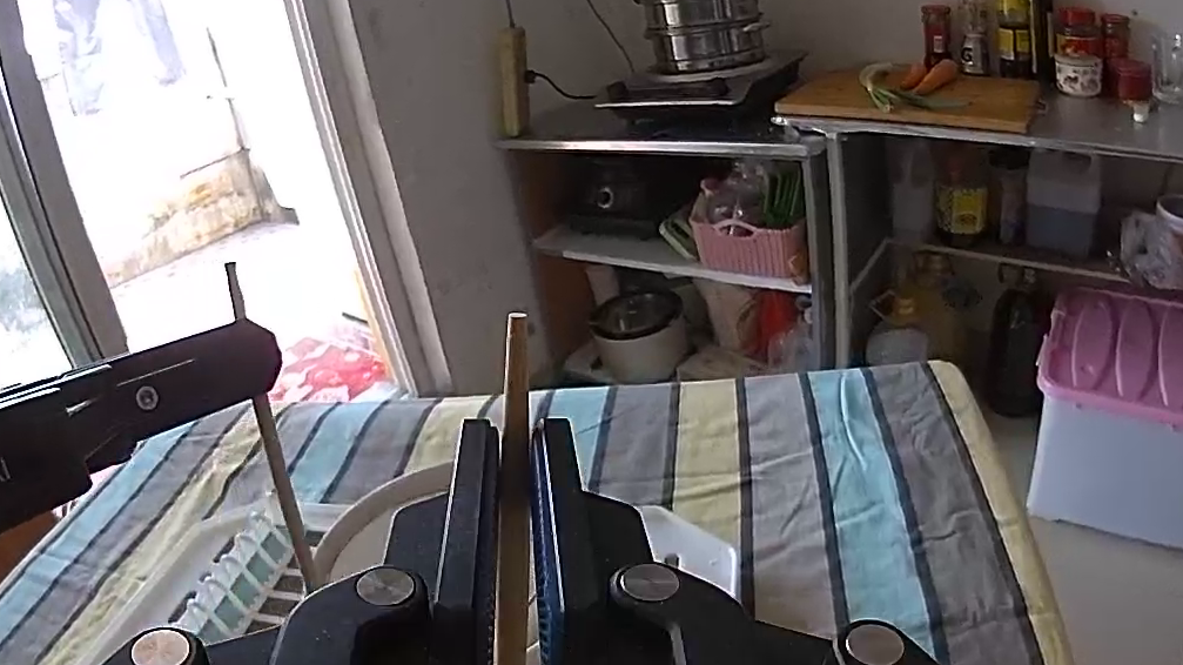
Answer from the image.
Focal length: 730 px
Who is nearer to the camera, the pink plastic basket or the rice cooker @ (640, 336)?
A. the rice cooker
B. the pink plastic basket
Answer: B. the pink plastic basket
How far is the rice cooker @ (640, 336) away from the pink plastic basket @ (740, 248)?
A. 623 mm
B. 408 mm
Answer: B. 408 mm
